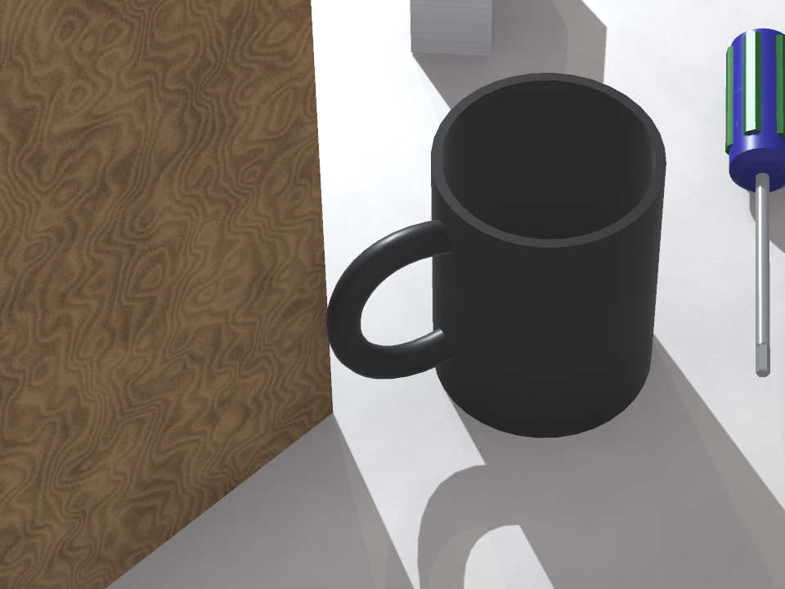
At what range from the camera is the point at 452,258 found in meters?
0.865

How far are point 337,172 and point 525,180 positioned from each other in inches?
3.34

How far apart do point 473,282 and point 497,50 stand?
0.164m

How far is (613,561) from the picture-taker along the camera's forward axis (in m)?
0.878

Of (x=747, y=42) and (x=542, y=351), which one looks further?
(x=747, y=42)

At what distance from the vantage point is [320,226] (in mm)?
847

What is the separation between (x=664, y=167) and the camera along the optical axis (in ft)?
2.814

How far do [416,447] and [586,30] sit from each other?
180mm

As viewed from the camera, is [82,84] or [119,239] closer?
[82,84]

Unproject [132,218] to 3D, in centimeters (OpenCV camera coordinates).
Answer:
(-6.6, -1.9, 77.8)

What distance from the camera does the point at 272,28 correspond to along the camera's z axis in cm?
77.6

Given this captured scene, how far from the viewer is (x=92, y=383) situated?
0.809 metres

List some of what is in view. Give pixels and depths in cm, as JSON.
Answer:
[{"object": "mug", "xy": [518, 296], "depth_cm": 85.8}]

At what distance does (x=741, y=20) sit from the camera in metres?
1.015

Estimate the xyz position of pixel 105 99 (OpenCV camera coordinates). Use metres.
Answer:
(-0.069, -0.047, 0.741)

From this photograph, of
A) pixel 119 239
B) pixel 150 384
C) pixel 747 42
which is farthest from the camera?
pixel 747 42

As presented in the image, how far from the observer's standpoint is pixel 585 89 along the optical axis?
2.885 ft

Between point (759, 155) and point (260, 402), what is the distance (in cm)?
18.3
